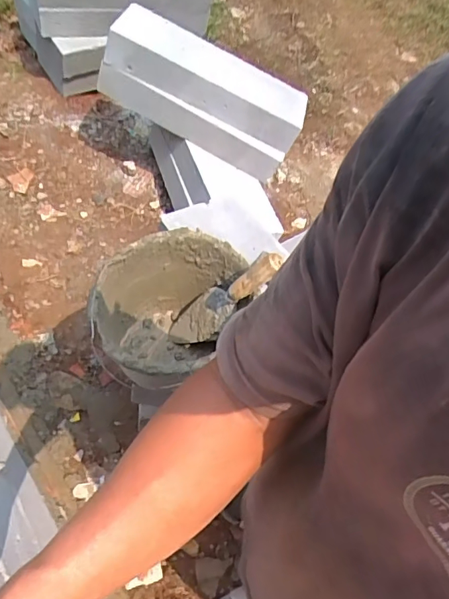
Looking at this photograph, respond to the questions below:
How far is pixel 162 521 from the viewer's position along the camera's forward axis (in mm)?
311

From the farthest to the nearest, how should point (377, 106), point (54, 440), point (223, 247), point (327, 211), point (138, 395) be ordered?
point (377, 106) → point (54, 440) → point (138, 395) → point (223, 247) → point (327, 211)

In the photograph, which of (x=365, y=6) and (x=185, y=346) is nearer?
(x=185, y=346)

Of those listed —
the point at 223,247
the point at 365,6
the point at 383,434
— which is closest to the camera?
the point at 383,434

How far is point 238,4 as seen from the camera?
7.994 feet

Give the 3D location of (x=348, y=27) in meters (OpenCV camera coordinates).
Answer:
(0.600, -1.314, 2.276)

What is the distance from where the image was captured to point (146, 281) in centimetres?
88.5

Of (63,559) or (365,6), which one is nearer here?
(63,559)

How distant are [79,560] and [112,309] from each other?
1.829 feet

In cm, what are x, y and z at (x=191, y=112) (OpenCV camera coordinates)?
(-9.8, -54.6, 137.4)

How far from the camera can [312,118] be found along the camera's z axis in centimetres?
190.6

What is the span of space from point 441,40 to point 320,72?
0.72m

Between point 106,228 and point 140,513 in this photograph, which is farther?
point 106,228

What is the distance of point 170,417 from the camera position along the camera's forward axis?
12.76 inches

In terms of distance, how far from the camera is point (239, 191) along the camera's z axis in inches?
56.96

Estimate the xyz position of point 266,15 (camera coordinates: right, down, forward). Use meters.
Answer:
(0.215, -1.451, 2.408)

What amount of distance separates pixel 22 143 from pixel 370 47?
1.63m

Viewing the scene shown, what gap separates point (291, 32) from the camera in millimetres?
2280

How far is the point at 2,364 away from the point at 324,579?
1.14 meters

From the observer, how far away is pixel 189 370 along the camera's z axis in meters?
0.69

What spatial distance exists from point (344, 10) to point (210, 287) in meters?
2.13

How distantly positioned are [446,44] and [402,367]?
2635mm

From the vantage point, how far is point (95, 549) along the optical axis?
298 millimetres
